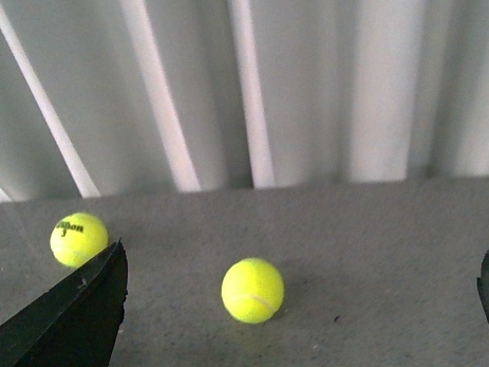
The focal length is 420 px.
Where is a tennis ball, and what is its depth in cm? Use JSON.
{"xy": [252, 290], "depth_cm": 44.1}
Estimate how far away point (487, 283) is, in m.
0.097
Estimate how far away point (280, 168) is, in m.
0.633
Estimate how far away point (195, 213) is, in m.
0.633
